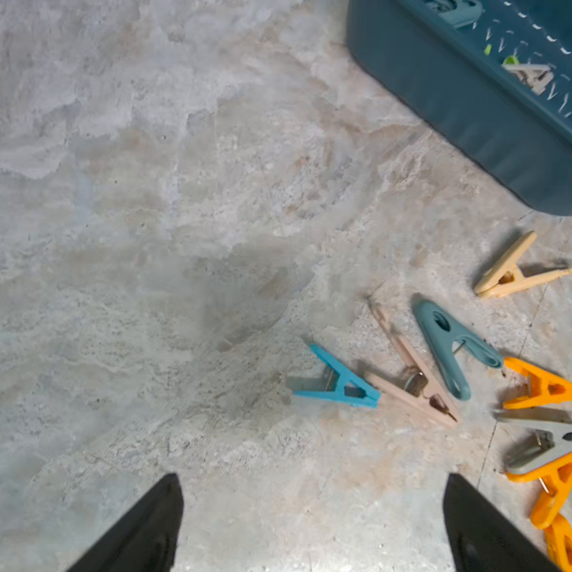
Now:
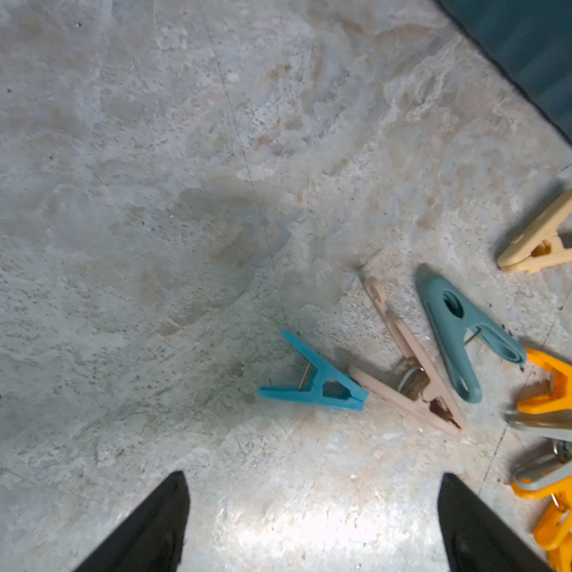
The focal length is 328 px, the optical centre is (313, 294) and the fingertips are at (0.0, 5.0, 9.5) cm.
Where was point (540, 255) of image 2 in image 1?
[505, 282]
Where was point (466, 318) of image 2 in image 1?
[452, 332]
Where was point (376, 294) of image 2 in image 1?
[381, 316]
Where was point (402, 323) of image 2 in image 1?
[403, 337]
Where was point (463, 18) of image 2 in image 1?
[431, 120]
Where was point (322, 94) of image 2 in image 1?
[333, 174]
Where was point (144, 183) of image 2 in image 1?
[207, 241]
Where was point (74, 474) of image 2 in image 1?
[150, 463]
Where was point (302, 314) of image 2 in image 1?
[325, 333]
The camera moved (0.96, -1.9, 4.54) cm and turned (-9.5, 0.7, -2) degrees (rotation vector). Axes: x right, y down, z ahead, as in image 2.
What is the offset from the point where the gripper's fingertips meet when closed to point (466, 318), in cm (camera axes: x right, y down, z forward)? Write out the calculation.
Match in image 1: (452, 332)
Lens distortion: small
Corrected for the turn = (452, 332) rotated by (9.5, -0.7, 2) degrees = (446, 282)
Disparity in y = 282 - 318 = -36 px
Pixels from centre = 282 - 294 = -12 px
Depth = (focal length · move down - pixels from centre · move ahead) / disparity = (328 · (-1.9) - (-12) · 4.54) / (-36) = (-623.2 - (-54.48)) / (-36) = -568.72 / (-36) = 15.8 cm
Right of the camera = (x - centre x) · depth / focal length = (466 - 313) · 15.8 / 328 = 7.4 cm
Down from the camera = (y - centre y) · depth / focal length = (318 - 294) · 15.8 / 328 = 1.2 cm
From the fingertips = (right, down, depth) - fingertips = (7.4, 1.2, 15.8) - (0.0, 5.0, 9.5) = (7.4, -3.8, 6.3) cm
Between the fingers? no
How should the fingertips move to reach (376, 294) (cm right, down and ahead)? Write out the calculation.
Match in image 1: (381, 316)
Lens distortion: small, but non-square pixels can throw off triangulation
Depth by eye ≈ 14.9 cm
Right of the camera = (x - centre x) · depth / focal length = (376 - 313) · 14.9 / 328 = 2.9 cm
Down from the camera = (y - centre y) · depth / focal length = (294 - 294) · 14.9 / 328 = 0.0 cm
From the fingertips = (right, down, depth) - fingertips = (2.9, 0.0, 14.9) - (0.0, 5.0, 9.5) = (2.9, -5.0, 5.4) cm
Between the fingers? no
